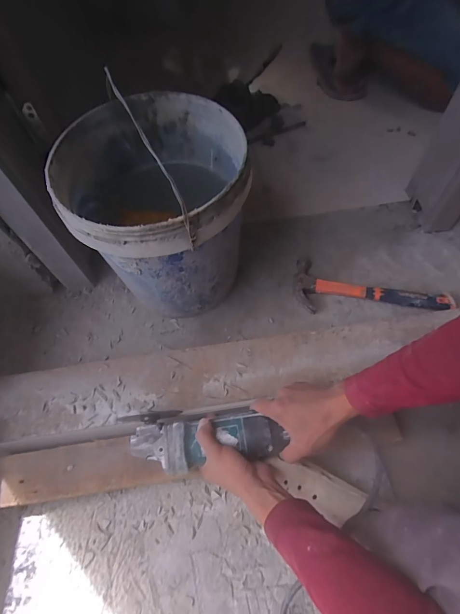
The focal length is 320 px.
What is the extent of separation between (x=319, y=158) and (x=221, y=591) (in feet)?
3.320

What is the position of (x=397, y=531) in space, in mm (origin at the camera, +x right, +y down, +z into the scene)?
(173, 231, 334)

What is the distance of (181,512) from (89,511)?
0.149 m

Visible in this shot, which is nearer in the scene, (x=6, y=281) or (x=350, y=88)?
(x=6, y=281)

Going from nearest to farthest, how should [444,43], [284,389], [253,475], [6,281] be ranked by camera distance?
[253,475]
[284,389]
[6,281]
[444,43]

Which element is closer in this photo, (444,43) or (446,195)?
(446,195)

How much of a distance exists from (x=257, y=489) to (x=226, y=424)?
0.097 meters

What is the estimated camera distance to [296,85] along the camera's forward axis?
1048 mm

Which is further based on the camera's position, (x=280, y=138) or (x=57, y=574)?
(x=280, y=138)

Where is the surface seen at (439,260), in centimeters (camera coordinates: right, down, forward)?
(48.6, -10.7, 75.1)

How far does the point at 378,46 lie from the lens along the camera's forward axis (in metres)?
0.966

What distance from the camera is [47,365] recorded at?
675 millimetres

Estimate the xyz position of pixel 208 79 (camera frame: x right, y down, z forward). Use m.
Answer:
(-0.081, -0.857, 1.222)

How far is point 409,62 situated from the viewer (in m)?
0.991

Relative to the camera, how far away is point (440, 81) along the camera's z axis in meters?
1.004

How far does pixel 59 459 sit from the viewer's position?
1.715 feet

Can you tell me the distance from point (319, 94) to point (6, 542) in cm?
140.7

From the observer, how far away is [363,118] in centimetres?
104.3

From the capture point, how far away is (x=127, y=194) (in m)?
0.643

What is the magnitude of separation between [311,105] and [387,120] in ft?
0.815

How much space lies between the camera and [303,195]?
2.862 feet

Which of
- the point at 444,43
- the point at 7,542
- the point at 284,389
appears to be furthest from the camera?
the point at 444,43

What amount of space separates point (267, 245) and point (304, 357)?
31.7cm
